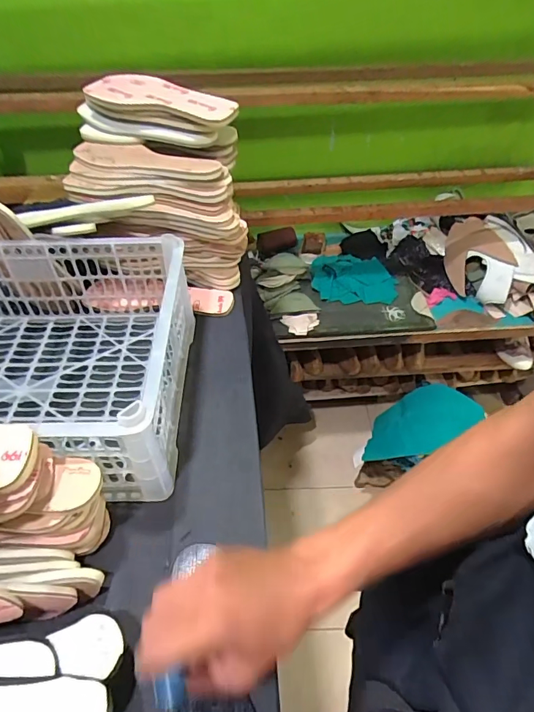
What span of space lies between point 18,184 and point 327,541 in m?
1.039

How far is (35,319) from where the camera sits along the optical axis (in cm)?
68.4

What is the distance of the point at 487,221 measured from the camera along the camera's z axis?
3.511 ft

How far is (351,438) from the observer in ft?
5.096

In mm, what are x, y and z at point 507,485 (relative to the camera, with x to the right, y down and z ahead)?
(187, 100, 345)

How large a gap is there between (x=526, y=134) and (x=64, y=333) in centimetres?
122.0

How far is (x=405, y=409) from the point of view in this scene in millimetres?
1234

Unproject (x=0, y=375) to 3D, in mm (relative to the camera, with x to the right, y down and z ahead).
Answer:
(-368, 27, 615)

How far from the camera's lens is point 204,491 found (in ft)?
1.648

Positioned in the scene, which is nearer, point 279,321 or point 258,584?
point 258,584

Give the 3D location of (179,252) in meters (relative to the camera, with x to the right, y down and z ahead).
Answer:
(-0.114, -0.135, 0.580)

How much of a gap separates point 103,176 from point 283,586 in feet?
1.927

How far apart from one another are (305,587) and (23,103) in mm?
926

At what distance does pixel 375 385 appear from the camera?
1.393 m

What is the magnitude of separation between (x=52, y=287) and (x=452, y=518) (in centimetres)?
59.5

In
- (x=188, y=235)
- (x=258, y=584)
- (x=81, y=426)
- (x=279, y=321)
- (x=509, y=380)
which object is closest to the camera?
(x=258, y=584)

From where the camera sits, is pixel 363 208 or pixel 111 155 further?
pixel 363 208

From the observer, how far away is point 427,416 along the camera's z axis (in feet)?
3.924

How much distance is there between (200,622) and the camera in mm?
298

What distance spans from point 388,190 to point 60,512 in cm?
100.0

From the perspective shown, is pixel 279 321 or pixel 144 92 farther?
pixel 279 321

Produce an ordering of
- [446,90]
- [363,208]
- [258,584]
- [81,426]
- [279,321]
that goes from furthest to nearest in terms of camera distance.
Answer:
1. [279,321]
2. [363,208]
3. [446,90]
4. [81,426]
5. [258,584]

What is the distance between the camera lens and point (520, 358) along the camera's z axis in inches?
47.33
